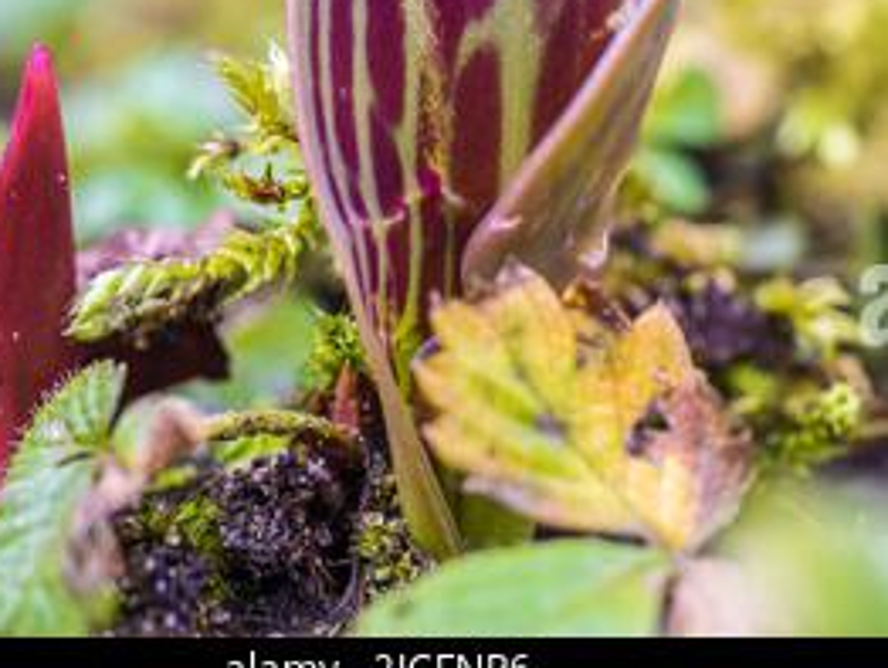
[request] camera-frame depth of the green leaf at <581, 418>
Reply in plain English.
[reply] The z-distance from the camera to the green leaf at <581, 418> is 17.6 cm.
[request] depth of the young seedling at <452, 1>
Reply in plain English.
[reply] The z-distance from the camera to the young seedling at <452, 1> is 19.3 cm.
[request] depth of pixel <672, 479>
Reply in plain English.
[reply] The z-distance from the camera to pixel <672, 479> is 17.5 cm.
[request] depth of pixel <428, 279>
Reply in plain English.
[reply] The z-distance from the camera to pixel <428, 279> is 19.2 cm.
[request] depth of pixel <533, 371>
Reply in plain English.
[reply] The z-distance from the camera to pixel <533, 371> is 17.7 cm.
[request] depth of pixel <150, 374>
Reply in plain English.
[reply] The z-distance from the camera to pixel <150, 374> is 21.7 cm.
